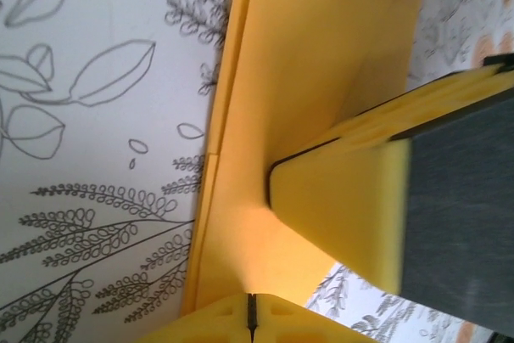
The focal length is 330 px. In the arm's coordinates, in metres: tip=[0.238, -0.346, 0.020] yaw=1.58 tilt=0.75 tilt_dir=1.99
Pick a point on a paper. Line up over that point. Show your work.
Paper: at (310, 79)
Going straight down, the gripper lands at: (239, 302)
Offset right in the picture ≈ 0.027 m
Offset up in the picture ≈ 0.066 m
Picture right, in the arm's axes = (cos(yaw), sin(yaw)) = (cos(1.58), sin(1.58)) = (-0.009, 1.000)
Picture up, in the arm's axes = (-sin(yaw), cos(yaw)) = (-1.000, -0.009)
Move = offset right × picture right + offset up × picture up = 0.027 × (-0.009, 1.000) + 0.066 × (-1.000, -0.009) = (-0.066, 0.026) m
New position = tip + move = (0.238, -0.346) + (-0.066, 0.026) = (0.172, -0.320) m
Length of the move = √((-0.066)² + 0.026²) = 0.071 m
Lined up before moving (within 0.02 m)? 0.071 ≥ 0.02, so no
